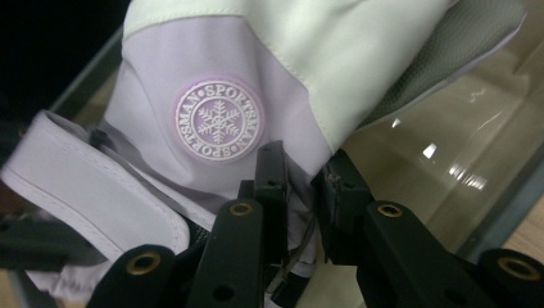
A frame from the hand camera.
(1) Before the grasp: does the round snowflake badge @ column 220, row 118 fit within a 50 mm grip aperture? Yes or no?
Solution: yes
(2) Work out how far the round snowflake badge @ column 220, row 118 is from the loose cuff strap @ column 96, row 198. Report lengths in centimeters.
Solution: 5.3 cm
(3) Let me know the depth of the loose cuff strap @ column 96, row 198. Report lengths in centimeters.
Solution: 9.4 cm
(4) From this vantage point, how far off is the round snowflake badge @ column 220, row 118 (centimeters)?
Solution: 8.1 cm
